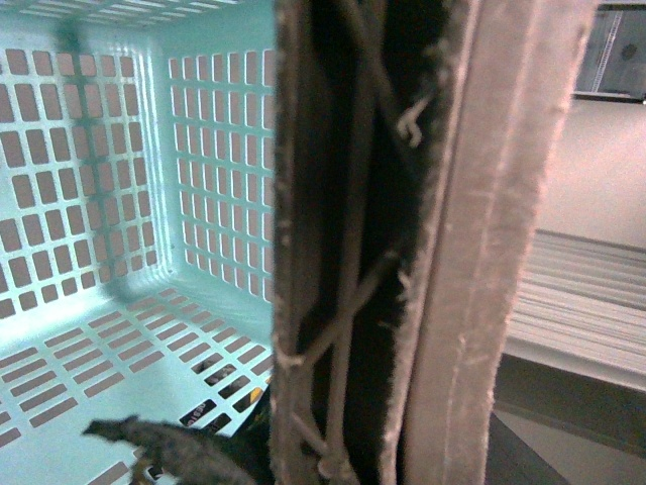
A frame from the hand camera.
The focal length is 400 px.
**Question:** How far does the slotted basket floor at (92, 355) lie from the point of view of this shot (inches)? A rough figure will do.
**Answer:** 11

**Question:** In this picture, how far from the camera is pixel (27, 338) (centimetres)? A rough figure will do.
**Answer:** 29

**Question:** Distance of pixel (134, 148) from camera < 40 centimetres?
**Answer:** Yes

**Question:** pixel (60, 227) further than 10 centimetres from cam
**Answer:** Yes

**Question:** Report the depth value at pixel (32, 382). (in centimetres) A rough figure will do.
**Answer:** 26

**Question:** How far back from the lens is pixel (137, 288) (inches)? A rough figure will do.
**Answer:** 14

